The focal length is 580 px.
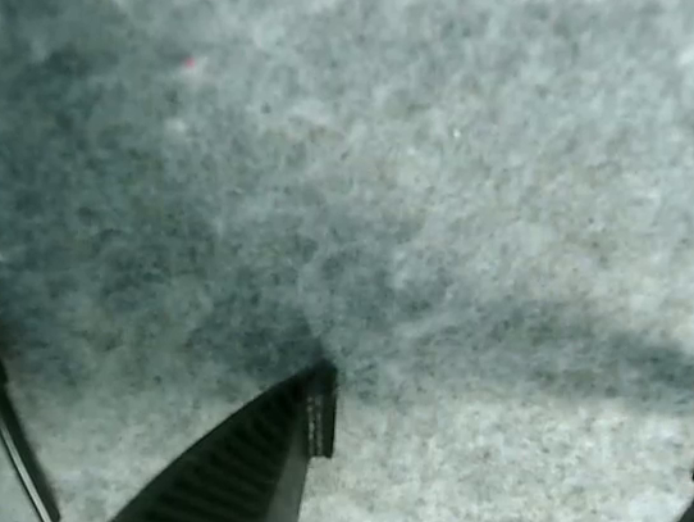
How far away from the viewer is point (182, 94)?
0.330 ft

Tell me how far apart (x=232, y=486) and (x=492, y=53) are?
0.08m

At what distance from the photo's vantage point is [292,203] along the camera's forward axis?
0.343 feet

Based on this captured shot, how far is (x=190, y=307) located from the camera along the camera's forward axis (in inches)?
4.40

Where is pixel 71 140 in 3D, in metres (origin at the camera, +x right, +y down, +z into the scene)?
(-0.048, -0.021, 0.104)

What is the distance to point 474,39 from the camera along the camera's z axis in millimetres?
95

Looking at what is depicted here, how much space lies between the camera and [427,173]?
0.10 meters

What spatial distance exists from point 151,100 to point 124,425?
0.212 ft

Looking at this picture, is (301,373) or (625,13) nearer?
(625,13)

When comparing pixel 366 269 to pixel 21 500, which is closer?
pixel 366 269

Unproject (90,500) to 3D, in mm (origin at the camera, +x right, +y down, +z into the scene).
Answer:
(-55, 51, 127)

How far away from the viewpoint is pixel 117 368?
4.59 inches

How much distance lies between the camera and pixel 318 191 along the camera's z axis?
10.4 cm

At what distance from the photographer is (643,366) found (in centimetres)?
11.0

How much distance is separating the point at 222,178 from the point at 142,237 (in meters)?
0.02

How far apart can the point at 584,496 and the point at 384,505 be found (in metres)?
0.04

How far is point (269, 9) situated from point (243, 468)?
74 millimetres

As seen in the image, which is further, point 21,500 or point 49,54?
point 21,500

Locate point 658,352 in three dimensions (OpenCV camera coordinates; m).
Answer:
(0.060, 0.018, 0.109)

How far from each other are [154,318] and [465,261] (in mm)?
60

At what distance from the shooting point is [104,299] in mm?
112
